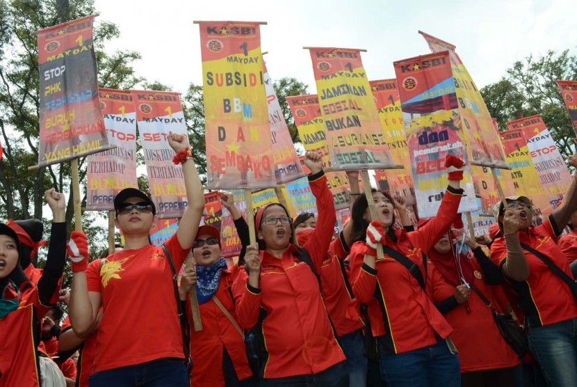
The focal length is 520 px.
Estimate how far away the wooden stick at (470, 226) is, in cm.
480.5
